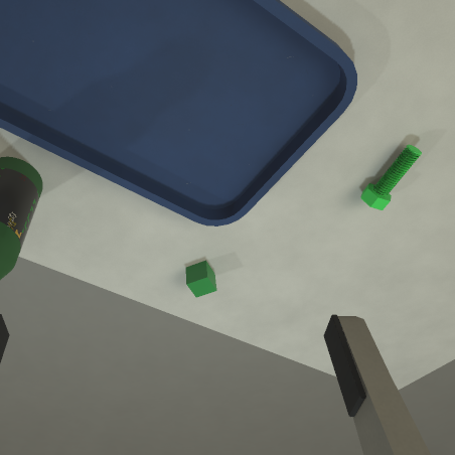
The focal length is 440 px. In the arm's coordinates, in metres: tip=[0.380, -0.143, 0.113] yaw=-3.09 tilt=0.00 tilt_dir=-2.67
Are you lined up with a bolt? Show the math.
Bolt: at (390, 179)
Where the gripper would land: (166, 63)
Error right in the picture ~ 0.166 m
Error up in the picture ~ -0.083 m
Picture right, in the arm's axes = (cos(yaw), sin(yaw)) = (cos(-3.09), sin(-3.09)) = (-0.999, -0.052)
Picture up, in the arm's axes = (-sin(yaw), cos(yaw)) = (0.052, -0.999)
Move = error right * picture right + error up * picture up = 0.166 * (-0.999, -0.052) + (-0.083) * (0.052, -0.999) = (-0.170, 0.074) m
New position = tip + move = (0.380, -0.143) + (-0.170, 0.074) = (0.210, -0.069) m
Distance to move = sqrt((-0.170)**2 + 0.074**2) = 0.185 m
Lined up (within 0.02 m)? 0.185 >= 0.02, so no
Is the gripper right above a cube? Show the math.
Cube: at (200, 279)
Where the gripper would land: (166, 63)
Error right in the picture ~ 0.030 m
Error up in the picture ~ -0.185 m
Picture right, in the arm's axes = (cos(yaw), sin(yaw)) = (cos(-3.09), sin(-3.09)) = (-0.999, -0.052)
Picture up, in the arm's axes = (-sin(yaw), cos(yaw)) = (0.052, -0.999)
Move = error right * picture right + error up * picture up = 0.030 * (-0.999, -0.052) + (-0.185) * (0.052, -0.999) = (-0.040, 0.183) m
New position = tip + move = (0.380, -0.143) + (-0.040, 0.183) = (0.340, 0.040) m
Distance to move = sqrt((-0.040)**2 + 0.183**2) = 0.187 m
Lined up (within 0.02 m)? 0.187 >= 0.02, so no
